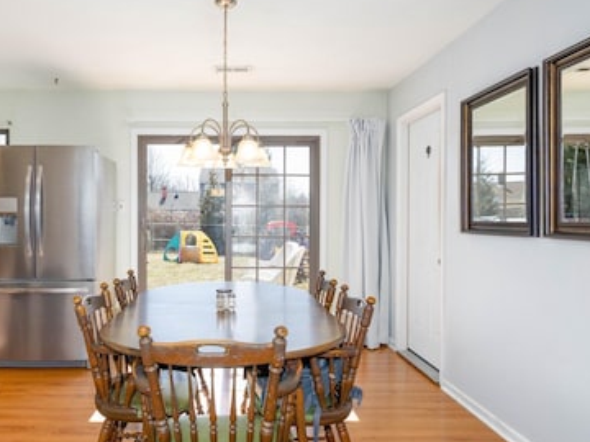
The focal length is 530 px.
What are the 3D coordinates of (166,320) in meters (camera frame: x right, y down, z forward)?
(-0.60, 0.46, 2.41)

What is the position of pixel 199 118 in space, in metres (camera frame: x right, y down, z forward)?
(-0.92, -0.98, 5.01)

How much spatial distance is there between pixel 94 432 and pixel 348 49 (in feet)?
10.0

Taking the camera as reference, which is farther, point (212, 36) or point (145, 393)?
point (212, 36)

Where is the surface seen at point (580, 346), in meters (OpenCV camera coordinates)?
(1.25, 0.55, 2.53)

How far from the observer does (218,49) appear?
382cm

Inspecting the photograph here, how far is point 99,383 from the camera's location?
7.11ft

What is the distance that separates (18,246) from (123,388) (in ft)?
7.93

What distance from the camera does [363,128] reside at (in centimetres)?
511

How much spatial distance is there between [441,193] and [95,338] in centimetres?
285

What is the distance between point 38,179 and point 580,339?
3758 millimetres

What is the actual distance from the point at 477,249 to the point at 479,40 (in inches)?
51.7

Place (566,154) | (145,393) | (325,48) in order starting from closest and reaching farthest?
(145,393)
(566,154)
(325,48)

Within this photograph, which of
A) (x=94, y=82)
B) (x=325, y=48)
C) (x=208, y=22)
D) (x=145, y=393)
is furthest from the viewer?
(x=94, y=82)

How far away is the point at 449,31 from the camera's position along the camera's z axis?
3.67 meters

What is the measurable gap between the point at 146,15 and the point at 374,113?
2.70 meters

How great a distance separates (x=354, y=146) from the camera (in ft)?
16.8

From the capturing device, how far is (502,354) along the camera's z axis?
3173 mm

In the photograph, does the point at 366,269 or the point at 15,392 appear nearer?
the point at 15,392

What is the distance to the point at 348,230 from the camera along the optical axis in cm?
511

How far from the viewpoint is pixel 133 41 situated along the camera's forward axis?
357 cm

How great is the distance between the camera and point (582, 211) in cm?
252

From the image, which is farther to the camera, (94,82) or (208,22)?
(94,82)
